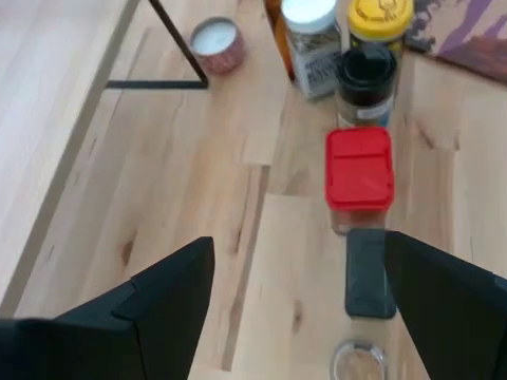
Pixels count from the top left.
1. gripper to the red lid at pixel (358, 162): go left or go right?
right
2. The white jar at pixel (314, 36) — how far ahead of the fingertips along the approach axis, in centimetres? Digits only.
22.0
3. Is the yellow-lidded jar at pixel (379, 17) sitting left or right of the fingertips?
right
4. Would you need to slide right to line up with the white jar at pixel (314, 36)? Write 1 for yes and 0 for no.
1
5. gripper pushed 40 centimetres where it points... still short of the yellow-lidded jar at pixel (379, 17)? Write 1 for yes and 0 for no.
0
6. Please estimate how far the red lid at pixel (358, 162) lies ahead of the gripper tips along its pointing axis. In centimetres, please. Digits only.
14.5
